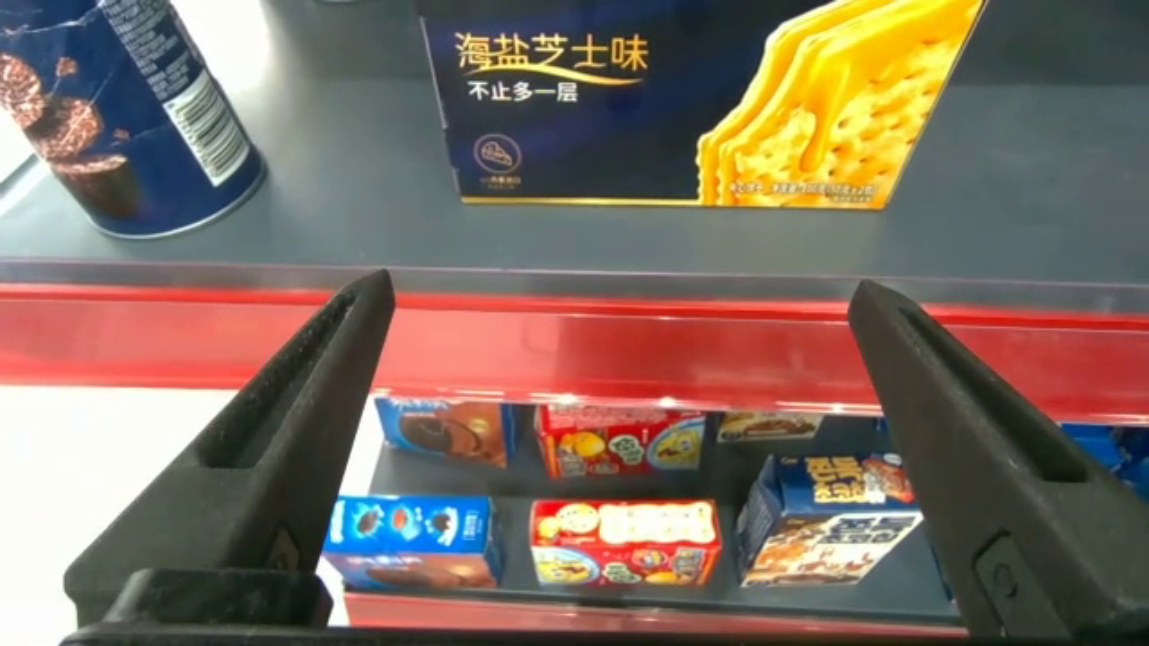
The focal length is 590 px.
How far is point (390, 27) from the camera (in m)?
0.306
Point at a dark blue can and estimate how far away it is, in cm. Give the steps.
Position in the image: (153, 110)
Edge pixels: (36, 152), (200, 55)
Size in the image = sqrt((200 - 36)^2 + (152 - 55)^2) = 191 px
Real size ≈ 5.6 cm
Depth = focal length * real size / size in the image = 590 * 5.6 / 191 = 17.3 cm
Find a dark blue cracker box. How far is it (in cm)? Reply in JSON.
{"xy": [701, 97], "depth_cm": 17.6}
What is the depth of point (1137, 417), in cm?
19.4
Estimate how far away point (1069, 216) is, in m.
0.204
